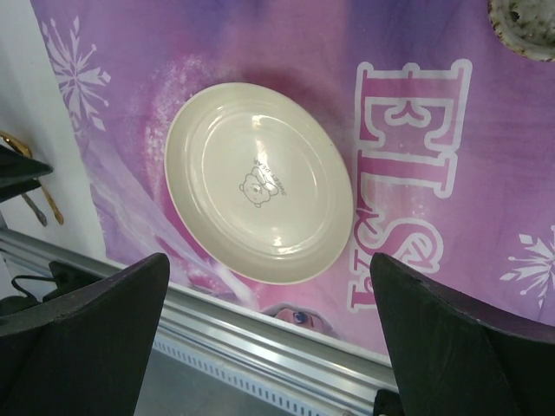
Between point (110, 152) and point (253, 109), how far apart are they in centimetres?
22.9

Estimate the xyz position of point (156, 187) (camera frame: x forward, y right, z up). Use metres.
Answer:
(0.408, -0.145, 0.028)

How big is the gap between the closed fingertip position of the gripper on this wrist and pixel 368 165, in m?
0.156

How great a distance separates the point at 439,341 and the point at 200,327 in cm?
45.5

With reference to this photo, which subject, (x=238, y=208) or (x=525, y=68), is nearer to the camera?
(x=525, y=68)

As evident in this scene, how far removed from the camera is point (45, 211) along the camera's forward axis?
0.574 meters

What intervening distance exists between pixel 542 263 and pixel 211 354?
43.3 centimetres

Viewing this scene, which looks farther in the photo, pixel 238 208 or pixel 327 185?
pixel 238 208

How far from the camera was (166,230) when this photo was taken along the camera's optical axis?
0.434 meters

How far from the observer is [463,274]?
0.893 feet

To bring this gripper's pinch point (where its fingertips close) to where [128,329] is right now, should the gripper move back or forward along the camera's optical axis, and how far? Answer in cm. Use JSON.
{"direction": "back", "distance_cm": 4.1}

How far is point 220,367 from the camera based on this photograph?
1.676ft

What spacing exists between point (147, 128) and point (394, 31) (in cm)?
26.8

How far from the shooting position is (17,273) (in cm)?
74.3

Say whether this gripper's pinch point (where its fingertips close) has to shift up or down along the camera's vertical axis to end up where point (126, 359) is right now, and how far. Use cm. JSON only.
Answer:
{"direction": "down", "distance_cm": 2.6}

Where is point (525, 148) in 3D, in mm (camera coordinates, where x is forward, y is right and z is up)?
(219, 162, 41)

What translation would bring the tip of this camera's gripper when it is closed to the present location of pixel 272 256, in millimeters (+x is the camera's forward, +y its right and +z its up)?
(208, -1, -27)

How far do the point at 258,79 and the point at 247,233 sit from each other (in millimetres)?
157

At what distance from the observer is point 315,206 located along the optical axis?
12.27 inches

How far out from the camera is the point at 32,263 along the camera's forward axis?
0.686 meters

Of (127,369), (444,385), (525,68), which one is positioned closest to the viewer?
(444,385)

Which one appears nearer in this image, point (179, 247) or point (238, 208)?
point (238, 208)

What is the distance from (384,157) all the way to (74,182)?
1.458ft

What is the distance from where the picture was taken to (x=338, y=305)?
13.83 inches

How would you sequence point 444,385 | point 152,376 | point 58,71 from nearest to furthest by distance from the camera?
point 444,385 → point 58,71 → point 152,376

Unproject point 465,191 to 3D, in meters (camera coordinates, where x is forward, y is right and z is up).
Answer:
(0.246, 0.137, 0.014)

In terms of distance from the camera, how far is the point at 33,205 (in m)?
0.584
